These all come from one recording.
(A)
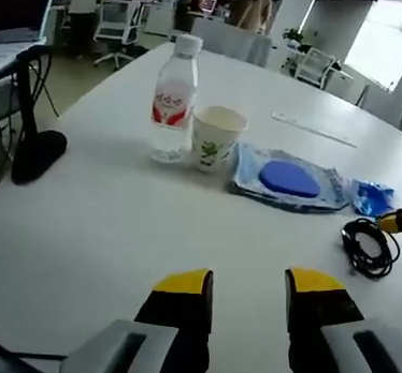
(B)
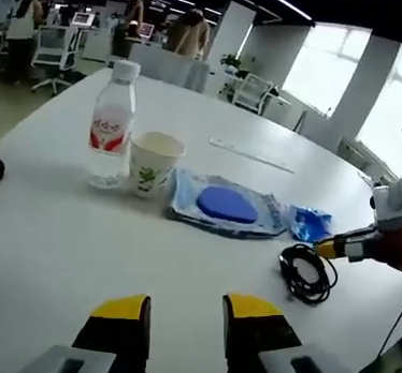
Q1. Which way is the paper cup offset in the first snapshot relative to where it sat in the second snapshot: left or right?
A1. Right

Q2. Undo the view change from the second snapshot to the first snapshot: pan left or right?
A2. Right

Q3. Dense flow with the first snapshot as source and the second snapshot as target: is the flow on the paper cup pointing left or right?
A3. Left

